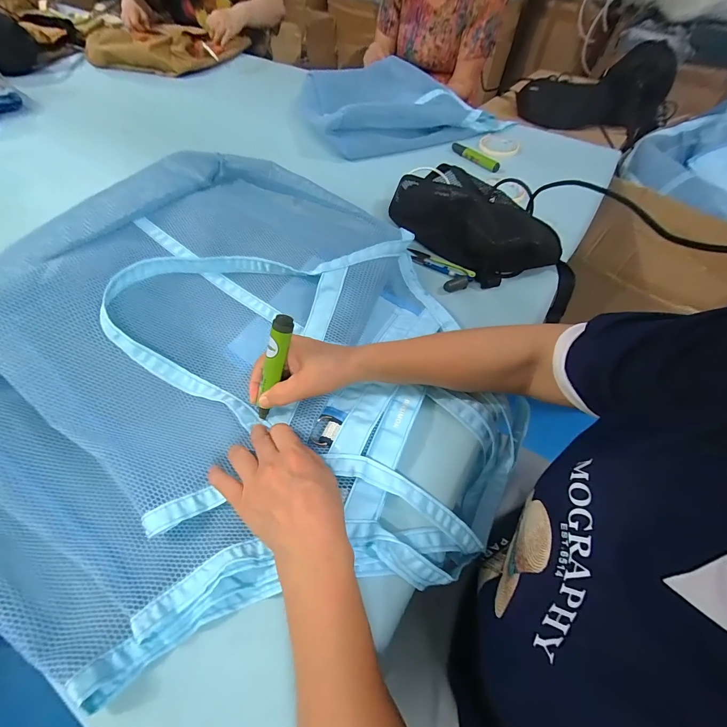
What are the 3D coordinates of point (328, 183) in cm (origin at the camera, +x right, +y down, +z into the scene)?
(-7.6, -39.4, 73.4)

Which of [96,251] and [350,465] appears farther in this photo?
[96,251]

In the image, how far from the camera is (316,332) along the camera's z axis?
39.8 centimetres

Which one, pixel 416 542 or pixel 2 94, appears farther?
pixel 2 94

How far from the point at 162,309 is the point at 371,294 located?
0.251 metres

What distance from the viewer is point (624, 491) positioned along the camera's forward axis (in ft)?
0.755

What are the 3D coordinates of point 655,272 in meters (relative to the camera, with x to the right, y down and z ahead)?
(0.697, -0.217, 0.801)

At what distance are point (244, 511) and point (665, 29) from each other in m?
2.626

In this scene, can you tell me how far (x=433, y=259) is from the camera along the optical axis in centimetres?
53.2

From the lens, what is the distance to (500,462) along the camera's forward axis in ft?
1.310

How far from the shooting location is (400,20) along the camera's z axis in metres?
1.039

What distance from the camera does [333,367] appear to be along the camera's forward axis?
0.325 metres

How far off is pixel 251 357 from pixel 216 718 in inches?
11.81

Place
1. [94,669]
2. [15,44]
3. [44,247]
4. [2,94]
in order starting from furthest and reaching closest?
[15,44], [2,94], [44,247], [94,669]

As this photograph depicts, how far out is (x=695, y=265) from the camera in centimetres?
74.0

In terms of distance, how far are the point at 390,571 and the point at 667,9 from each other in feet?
8.660

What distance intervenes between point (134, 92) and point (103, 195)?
2.426ft

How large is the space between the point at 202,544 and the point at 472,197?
1.885 feet

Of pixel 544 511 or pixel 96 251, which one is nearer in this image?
pixel 544 511

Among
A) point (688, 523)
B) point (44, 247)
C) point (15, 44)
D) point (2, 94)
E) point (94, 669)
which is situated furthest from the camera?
point (15, 44)

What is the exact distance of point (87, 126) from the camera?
76.4cm

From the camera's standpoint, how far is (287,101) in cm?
86.6

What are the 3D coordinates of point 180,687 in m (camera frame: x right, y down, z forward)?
(-0.133, 0.235, 0.243)
